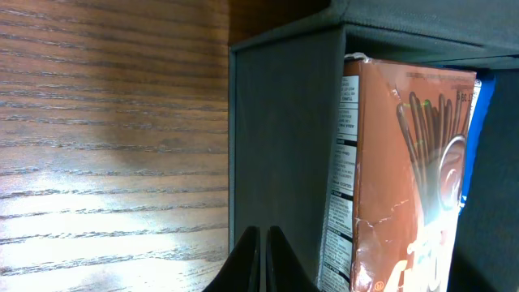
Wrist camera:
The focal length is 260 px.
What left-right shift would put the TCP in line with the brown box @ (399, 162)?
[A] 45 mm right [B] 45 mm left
A
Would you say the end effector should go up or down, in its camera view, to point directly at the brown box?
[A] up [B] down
A
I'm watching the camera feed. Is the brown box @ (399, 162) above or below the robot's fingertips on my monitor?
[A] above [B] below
A
